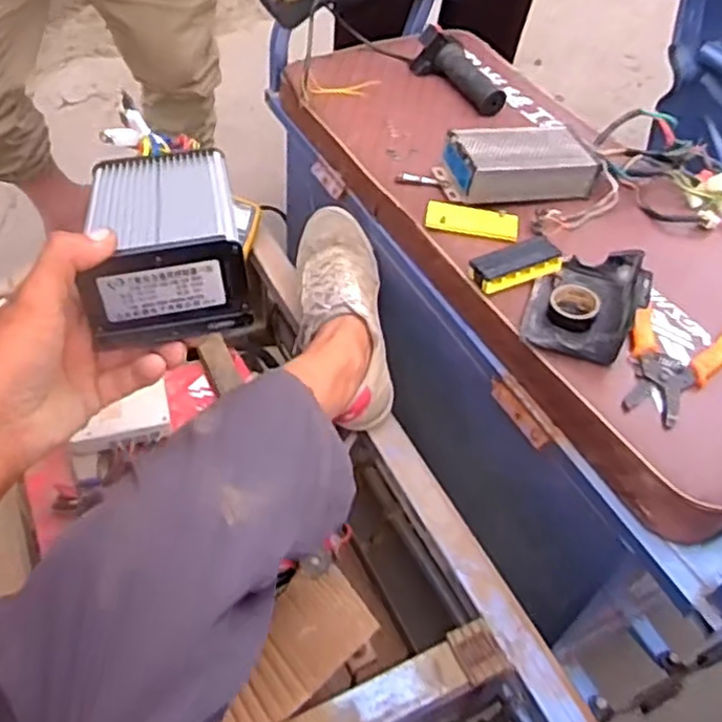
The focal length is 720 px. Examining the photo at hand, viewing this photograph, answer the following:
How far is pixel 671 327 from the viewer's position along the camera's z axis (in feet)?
2.23

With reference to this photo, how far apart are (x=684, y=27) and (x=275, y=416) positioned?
103.9cm

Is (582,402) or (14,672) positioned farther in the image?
(582,402)

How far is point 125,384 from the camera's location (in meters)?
0.43

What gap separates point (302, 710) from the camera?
607mm

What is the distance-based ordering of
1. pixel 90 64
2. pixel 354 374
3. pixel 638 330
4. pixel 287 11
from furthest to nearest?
pixel 90 64, pixel 287 11, pixel 354 374, pixel 638 330

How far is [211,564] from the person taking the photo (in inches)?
15.93

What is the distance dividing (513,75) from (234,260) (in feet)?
2.34

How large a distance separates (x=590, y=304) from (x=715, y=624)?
278 millimetres

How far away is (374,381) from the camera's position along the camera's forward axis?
2.564 feet

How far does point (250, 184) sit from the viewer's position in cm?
212.9

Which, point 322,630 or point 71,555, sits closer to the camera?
point 71,555

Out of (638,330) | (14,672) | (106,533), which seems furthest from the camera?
(638,330)

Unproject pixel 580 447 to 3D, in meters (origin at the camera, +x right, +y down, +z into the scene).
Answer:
(0.191, 0.075, 0.633)

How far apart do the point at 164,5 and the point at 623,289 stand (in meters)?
0.83

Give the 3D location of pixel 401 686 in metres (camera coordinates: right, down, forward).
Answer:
(0.035, 0.286, 0.635)

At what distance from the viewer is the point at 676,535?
0.58 meters

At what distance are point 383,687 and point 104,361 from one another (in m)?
0.39

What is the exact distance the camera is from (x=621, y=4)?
219.3cm

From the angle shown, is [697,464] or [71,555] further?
[697,464]

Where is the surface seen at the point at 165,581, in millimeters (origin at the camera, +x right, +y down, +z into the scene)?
(-102, 115, 370)

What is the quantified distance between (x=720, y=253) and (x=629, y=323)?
0.21 m

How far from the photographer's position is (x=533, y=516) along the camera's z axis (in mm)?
740
